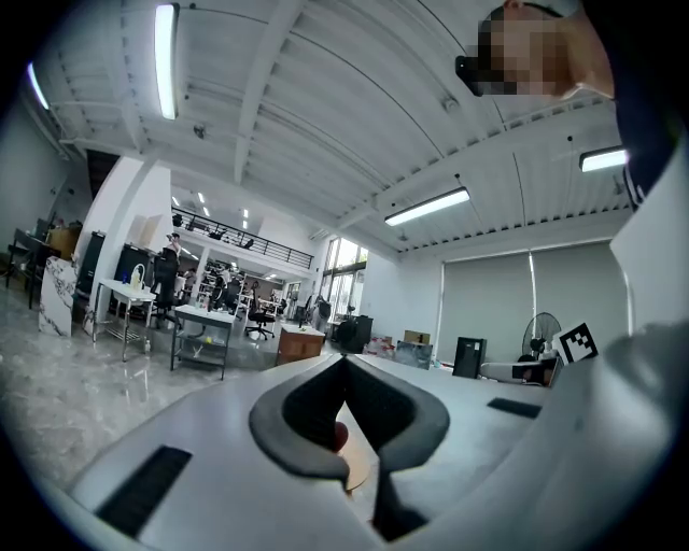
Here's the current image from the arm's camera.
Input: Any idea how far the spot at [313, 284] is from the spot at [367, 319]?
[A] 2.49 meters
[B] 1.38 meters
Output: A
Input: Any idea how far the spot at [306, 140] is from the spot at [353, 347]?
[A] 2.32 meters
[B] 3.92 meters
Output: B
Input: Any idea how far the spot at [453, 194] is from the spot at [399, 359]?
[A] 2.84 meters
[B] 5.98 meters
Output: A
Input: Of the spot at [353, 347] and the spot at [313, 284], which is a longer way from the camera?
[A] the spot at [353, 347]
[B] the spot at [313, 284]
Output: B
Input: Estimate the camera's range to the spot at [306, 140].
[A] 2.66 meters
[B] 4.58 meters
[C] 1.54 meters
Output: C
Input: From where this photo was taken, how far away is the spot at [368, 183]?
[A] 0.98 meters
[B] 2.10 meters
Output: B
Input: Is the spot at [453, 194] nearer to the point the photo was taken from than the spot at [367, 319]?
[A] Yes
[B] No
Output: A
